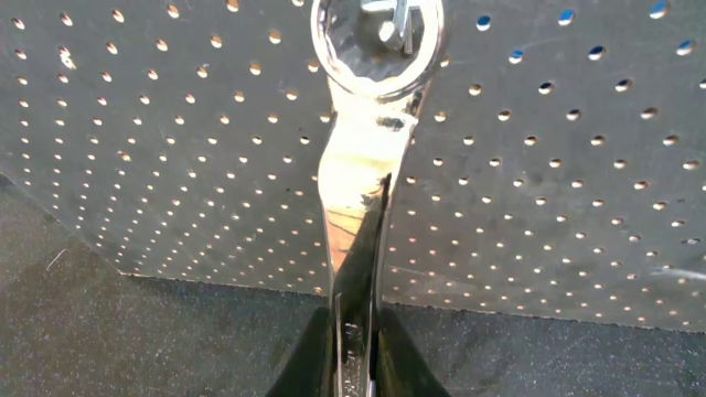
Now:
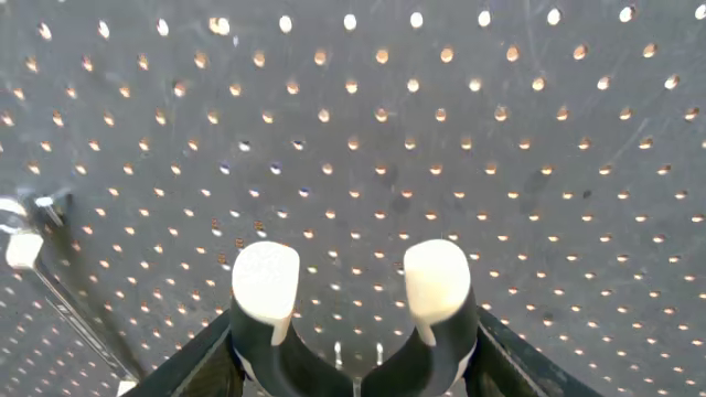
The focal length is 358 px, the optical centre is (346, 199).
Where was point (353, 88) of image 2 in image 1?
out of view
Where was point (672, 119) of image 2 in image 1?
out of view
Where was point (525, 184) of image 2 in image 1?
out of view
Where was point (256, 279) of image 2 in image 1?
moved
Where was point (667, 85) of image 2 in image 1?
out of view
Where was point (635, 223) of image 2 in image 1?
out of view
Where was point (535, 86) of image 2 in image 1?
out of view
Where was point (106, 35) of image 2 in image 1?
out of view
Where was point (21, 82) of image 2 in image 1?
out of view
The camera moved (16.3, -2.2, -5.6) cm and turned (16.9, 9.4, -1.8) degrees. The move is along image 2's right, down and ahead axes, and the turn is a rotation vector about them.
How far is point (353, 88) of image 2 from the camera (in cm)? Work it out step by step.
Match in image 1: out of view, so can't triangulate
Depth by eye ≈ 15.4 cm
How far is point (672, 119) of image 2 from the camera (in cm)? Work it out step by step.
Match in image 1: out of view, so can't triangulate
Depth by eye ≈ 15.2 cm
